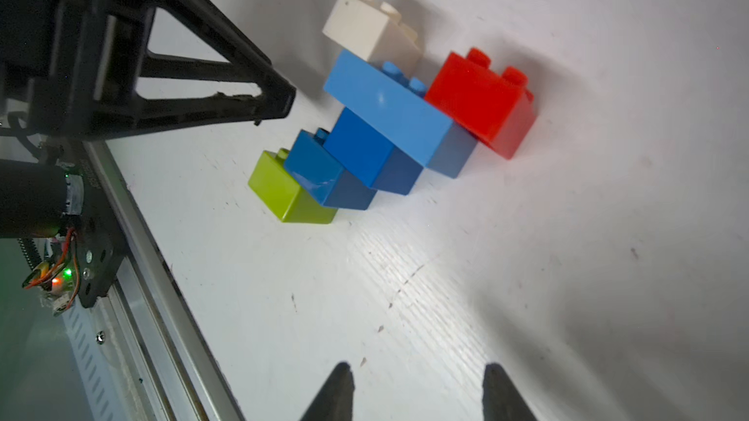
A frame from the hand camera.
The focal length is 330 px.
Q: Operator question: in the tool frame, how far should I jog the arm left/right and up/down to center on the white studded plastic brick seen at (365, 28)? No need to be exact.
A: 19 millimetres to the left, 85 millimetres up
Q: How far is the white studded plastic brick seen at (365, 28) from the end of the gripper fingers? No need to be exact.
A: about 123 millimetres
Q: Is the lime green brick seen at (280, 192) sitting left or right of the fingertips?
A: left
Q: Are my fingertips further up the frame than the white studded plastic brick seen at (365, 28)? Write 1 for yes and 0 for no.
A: 0
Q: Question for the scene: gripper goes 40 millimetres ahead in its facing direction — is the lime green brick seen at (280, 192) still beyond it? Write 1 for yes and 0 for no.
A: 1
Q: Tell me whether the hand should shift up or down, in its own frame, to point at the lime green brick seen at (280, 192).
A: up
